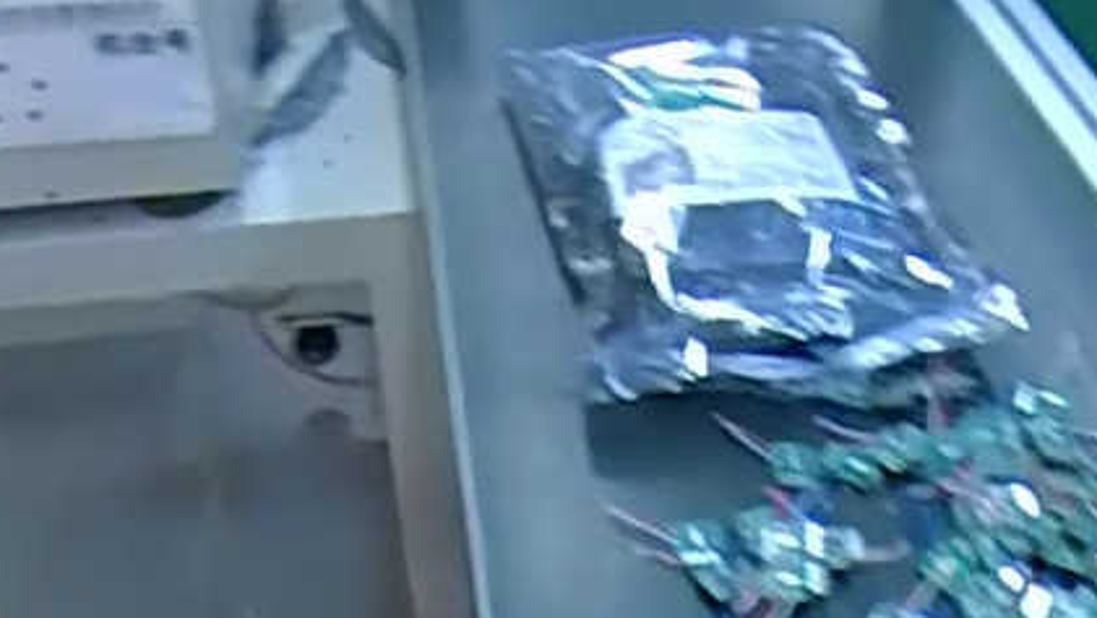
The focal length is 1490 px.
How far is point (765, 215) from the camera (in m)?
0.638
